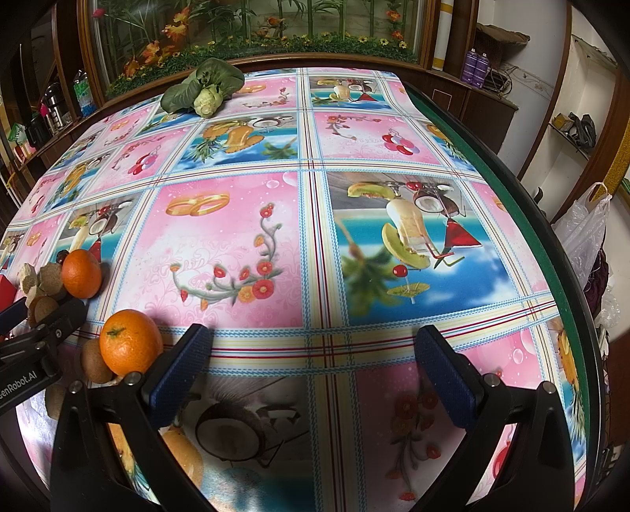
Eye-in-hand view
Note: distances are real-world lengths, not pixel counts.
| d(the spot at pixel (256, 457), the spot at pixel (306, 269)) | 10.0 cm |
| front-most of the spot at pixel (105, 234), the spot at pixel (256, 457) | The spot at pixel (256, 457) |
| range to the spot at pixel (308, 333) | 11.3 cm |
| the spot at pixel (126, 117) ↔ the spot at pixel (182, 362) distance | 53.9 cm |
| depth of the spot at pixel (306, 269) | 13.4 cm |
| camera range to the spot at pixel (208, 230) | 15.1 cm |
| viewer distance to the spot at pixel (182, 362) | 7.7 cm |
| depth reading for the spot at pixel (126, 117) | 32.7 cm |
